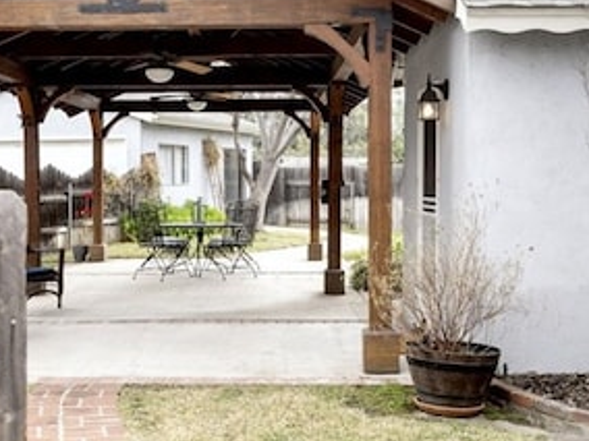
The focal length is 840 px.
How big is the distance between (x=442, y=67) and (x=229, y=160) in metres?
20.6

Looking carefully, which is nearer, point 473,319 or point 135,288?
point 473,319

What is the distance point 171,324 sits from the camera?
9357 mm

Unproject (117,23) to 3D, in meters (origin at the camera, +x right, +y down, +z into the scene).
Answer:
(-1.45, -1.61, 6.71)

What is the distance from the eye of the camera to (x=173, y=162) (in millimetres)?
24773

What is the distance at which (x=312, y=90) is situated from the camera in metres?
13.5

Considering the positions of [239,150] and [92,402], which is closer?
[92,402]

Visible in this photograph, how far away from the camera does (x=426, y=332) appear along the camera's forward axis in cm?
636

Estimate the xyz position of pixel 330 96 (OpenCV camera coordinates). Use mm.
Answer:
(518, -1814, 12168)

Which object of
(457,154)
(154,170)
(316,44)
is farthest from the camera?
(154,170)

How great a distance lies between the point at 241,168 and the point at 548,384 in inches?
835

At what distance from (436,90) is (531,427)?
3363mm

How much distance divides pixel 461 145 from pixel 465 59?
731 millimetres

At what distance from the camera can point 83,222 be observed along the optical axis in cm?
1871

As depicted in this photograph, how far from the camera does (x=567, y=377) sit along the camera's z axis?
686cm

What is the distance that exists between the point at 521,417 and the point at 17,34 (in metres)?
7.03

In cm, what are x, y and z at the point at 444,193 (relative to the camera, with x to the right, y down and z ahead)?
(141, -26, 802)

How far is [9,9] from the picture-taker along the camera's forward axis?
684cm

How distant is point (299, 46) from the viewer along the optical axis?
32.8 feet

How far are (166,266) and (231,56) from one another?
18.9 feet

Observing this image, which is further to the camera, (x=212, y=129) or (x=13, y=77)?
(x=212, y=129)

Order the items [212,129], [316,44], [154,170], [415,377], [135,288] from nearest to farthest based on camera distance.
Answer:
[415,377] < [316,44] < [135,288] < [154,170] < [212,129]

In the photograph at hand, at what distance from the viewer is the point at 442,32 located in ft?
26.4
